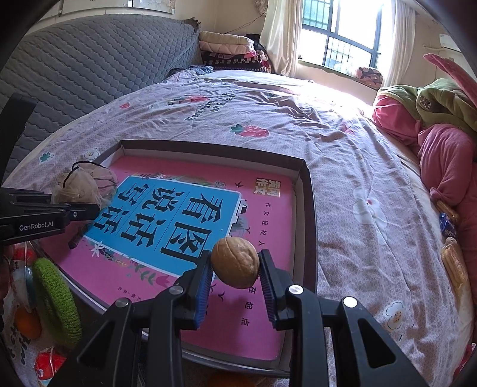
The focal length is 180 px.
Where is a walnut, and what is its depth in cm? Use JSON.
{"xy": [235, 262], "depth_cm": 10.0}
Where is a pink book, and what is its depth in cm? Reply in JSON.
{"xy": [185, 214], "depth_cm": 18.3}
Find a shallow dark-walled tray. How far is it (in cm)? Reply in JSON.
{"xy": [307, 190], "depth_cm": 18.5}
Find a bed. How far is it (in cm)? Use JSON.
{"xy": [358, 179], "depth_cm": 25.0}
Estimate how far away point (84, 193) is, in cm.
14.1
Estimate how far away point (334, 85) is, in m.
1.891
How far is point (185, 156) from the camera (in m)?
0.252
